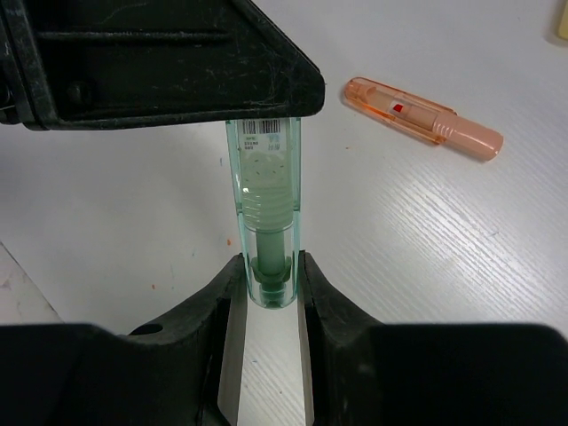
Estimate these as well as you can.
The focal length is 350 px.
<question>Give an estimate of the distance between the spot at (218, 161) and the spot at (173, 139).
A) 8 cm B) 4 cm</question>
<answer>B</answer>
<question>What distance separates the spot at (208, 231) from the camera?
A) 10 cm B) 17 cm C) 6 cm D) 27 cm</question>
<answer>D</answer>
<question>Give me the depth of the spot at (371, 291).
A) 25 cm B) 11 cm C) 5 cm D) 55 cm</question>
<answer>A</answer>
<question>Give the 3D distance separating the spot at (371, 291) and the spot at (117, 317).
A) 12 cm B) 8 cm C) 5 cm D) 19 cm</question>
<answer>D</answer>
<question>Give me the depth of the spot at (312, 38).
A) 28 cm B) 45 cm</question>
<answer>A</answer>
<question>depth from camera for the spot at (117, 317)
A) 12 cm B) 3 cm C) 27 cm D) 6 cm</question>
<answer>C</answer>
